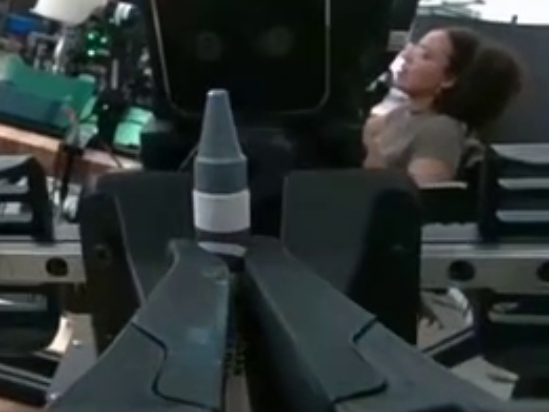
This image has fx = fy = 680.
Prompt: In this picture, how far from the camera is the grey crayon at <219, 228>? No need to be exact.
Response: Roughly 10cm from the viewpoint.

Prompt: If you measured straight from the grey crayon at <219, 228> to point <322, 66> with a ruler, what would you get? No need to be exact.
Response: roughly 8cm

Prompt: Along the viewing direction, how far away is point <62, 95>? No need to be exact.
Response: Its depth is about 181cm.

